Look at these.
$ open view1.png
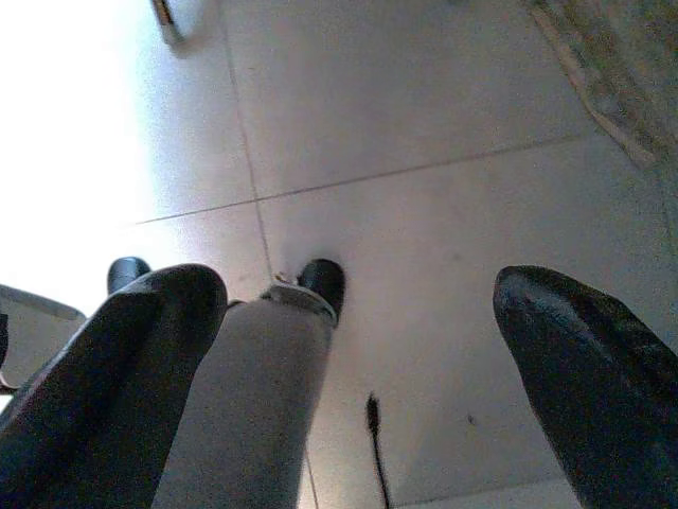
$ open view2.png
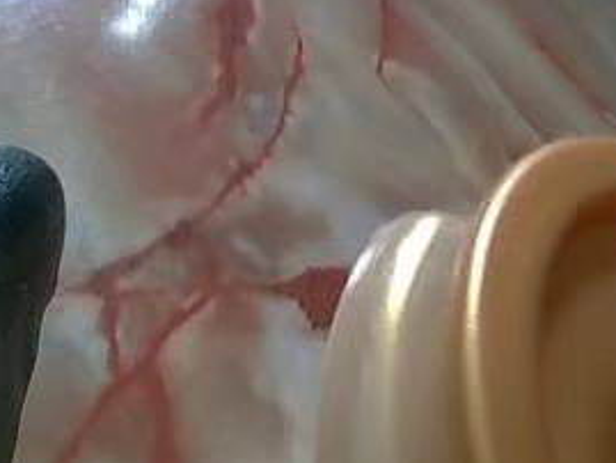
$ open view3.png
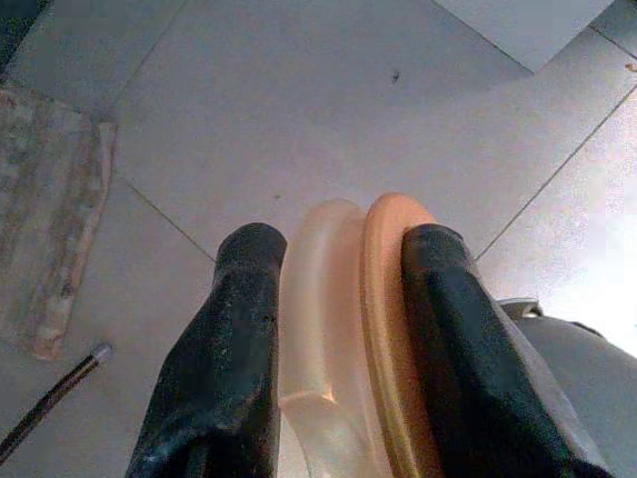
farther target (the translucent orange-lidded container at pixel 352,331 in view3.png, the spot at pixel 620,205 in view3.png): spot at pixel 620,205 in view3.png
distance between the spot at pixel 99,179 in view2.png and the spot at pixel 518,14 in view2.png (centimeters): 20
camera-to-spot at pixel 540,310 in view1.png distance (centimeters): 8
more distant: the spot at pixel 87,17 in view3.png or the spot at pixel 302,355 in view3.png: spot at pixel 87,17 in view3.png
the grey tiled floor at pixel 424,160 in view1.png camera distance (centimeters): 61
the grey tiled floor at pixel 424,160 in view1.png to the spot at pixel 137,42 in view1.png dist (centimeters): 44
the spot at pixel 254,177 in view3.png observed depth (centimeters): 69
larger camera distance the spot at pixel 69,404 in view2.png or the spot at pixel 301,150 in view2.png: spot at pixel 301,150 in view2.png
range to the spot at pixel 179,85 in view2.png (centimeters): 19
